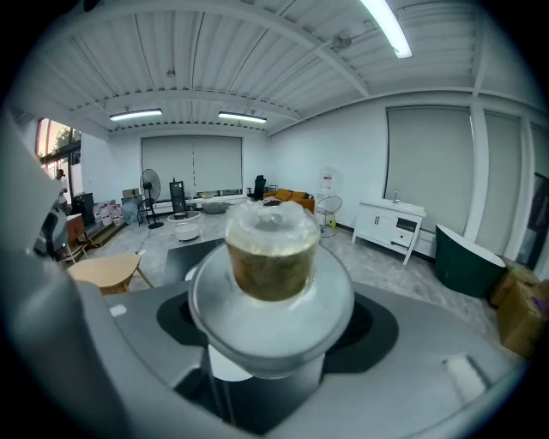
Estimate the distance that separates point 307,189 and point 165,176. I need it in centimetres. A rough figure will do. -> 466 cm.
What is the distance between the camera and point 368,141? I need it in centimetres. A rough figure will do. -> 204 cm.
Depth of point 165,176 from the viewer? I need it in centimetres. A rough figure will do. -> 351 cm.
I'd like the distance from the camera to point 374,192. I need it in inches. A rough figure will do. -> 85 in.
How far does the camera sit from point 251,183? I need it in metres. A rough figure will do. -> 5.12 m.
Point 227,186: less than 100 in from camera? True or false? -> False.
